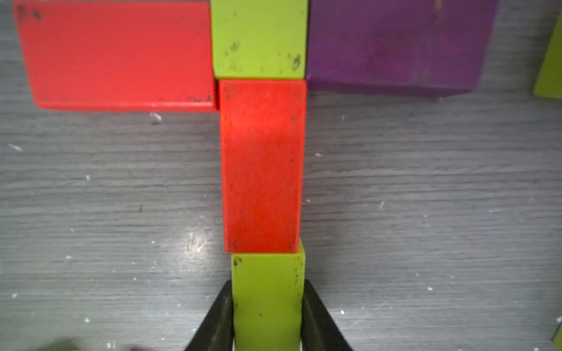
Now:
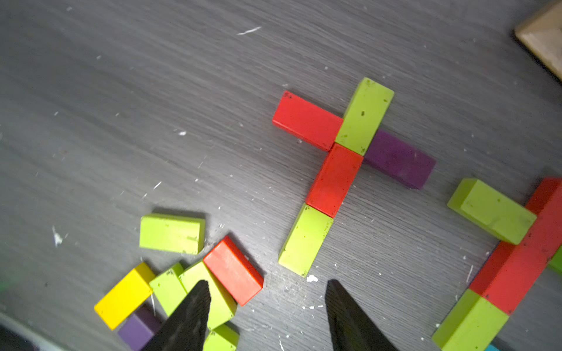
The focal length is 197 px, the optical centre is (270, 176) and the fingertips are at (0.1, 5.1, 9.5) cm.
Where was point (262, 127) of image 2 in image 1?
[61, 128]
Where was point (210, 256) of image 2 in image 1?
out of view
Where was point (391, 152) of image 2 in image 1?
[371, 27]
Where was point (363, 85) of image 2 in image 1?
out of view
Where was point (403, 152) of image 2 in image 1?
[402, 14]
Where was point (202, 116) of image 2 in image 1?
out of view
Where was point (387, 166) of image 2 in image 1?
[375, 73]
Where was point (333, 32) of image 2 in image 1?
out of view
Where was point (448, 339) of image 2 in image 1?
out of view
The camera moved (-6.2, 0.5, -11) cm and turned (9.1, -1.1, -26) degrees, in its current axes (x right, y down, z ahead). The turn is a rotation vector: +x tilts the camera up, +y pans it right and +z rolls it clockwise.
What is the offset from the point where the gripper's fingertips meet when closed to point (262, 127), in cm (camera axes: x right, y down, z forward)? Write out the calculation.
Match in image 1: (61, 128)
Lens distortion: small
With the camera's turn undone = (61, 128) rotated by (-9.1, 1.1, 26) degrees = (113, 81)
Disparity in x = 113 - 262 = -149 px
Pixels from centre = 113 - 270 = -157 px
Depth = (focal length × move right - pixels from centre × move ahead) / disparity = (197 × (-6.2) - (-157) × (-11)) / (-149) = (-1221.4 - 1727) / (-149) = -2948.4 / (-149) = 19.8 cm
Right of the camera ≈ -0.8 cm
Down from the camera ≈ -4.7 cm
From the fingertips = (right, down, depth) - fingertips = (-0.8, -4.7, 19.8) - (0.1, 5.1, 9.5) = (-0.9, -9.8, 10.3) cm
Between the fingers? no
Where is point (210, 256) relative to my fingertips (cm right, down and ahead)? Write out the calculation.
Match in image 1: out of view, so can't triangulate
Depth ≈ 19.2 cm
Right of the camera ≈ -5.8 cm
Down from the camera ≈ 7.2 cm
From the fingertips = (right, down, depth) - fingertips = (-5.8, 7.2, 19.2) - (0.1, 5.1, 9.5) = (-5.9, 2.1, 9.7) cm
Between the fingers? no
